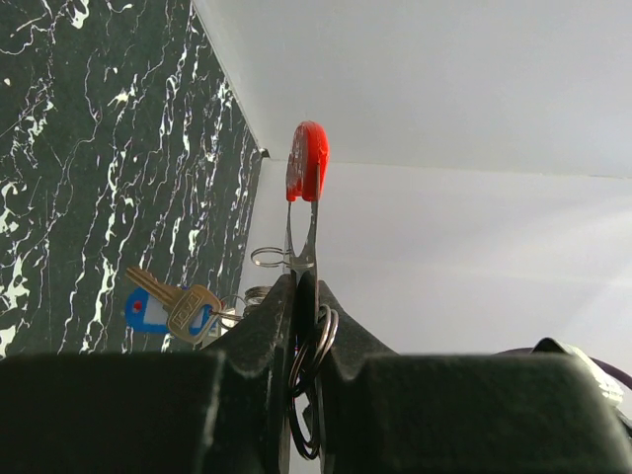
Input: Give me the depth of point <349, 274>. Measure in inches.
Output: 31.9
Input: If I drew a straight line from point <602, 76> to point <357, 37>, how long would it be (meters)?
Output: 0.387
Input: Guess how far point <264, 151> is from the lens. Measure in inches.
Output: 35.9
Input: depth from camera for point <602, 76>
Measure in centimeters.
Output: 59.6
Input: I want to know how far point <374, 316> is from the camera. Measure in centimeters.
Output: 77.0
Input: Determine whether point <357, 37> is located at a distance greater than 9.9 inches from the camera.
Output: yes
